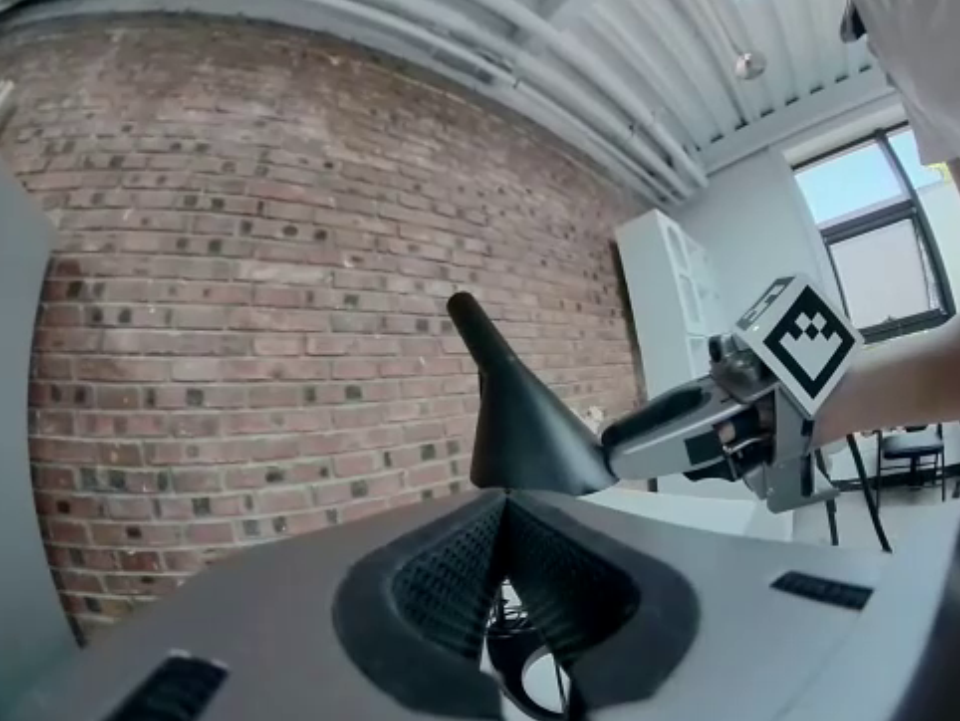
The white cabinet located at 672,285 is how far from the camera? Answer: About 1321 millimeters
